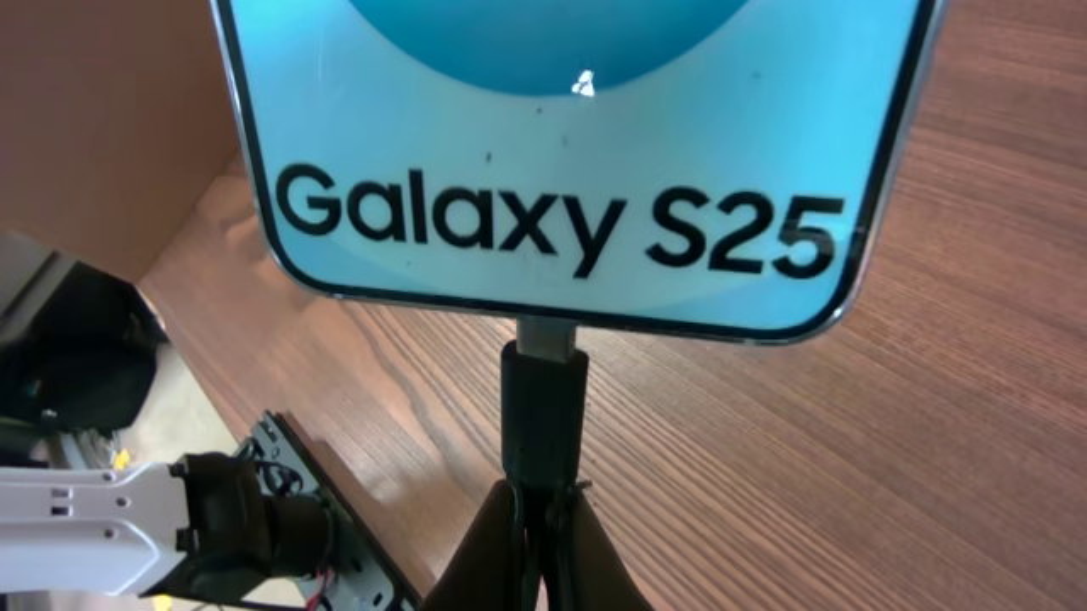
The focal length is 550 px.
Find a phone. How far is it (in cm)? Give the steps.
Location: (595, 162)
Edges: (250, 172), (894, 172)
Span in the image = 894 - 250 = 644 px
Physical span ~ 7.0 cm
Depth = focal length * physical span / span in the image = 550 * 7.0 / 644 = 6.0 cm
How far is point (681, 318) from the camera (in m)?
0.063
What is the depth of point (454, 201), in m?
0.062
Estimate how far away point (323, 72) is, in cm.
6.0
